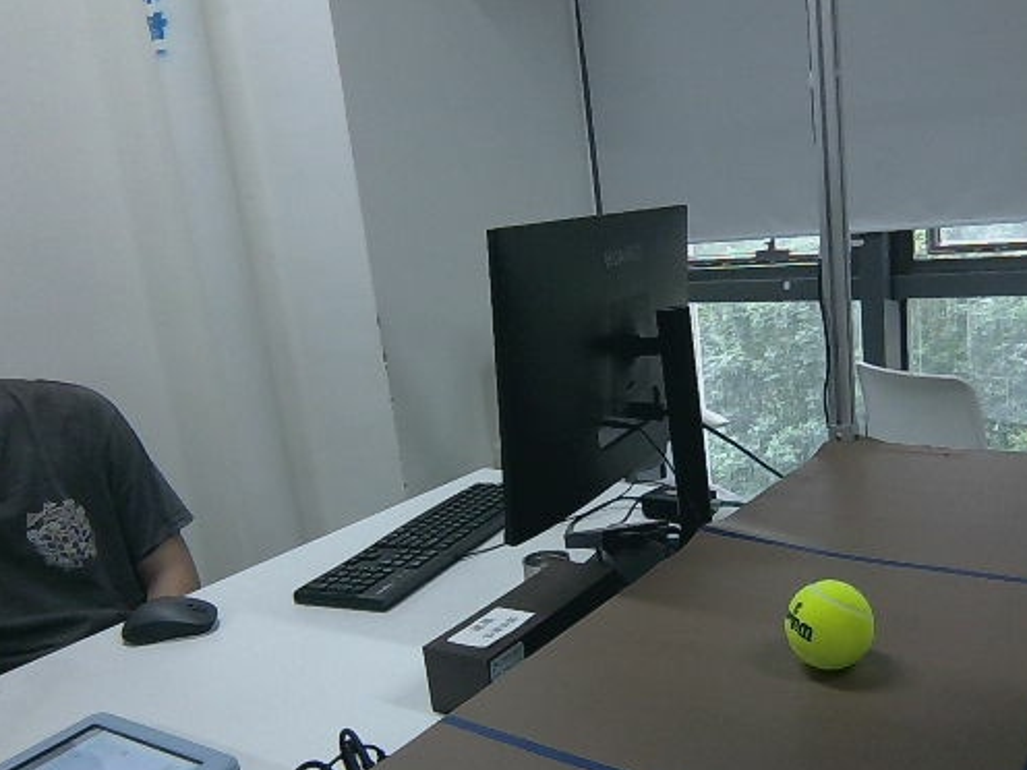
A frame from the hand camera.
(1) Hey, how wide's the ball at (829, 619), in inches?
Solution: Probably around 2.6 inches.
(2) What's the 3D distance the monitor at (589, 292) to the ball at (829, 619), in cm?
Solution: Just about 49.9 centimetres.
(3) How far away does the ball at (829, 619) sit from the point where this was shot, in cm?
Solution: The camera is 72.3 centimetres from the ball at (829, 619).
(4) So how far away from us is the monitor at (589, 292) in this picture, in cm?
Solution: Estimated at 106.7 centimetres.
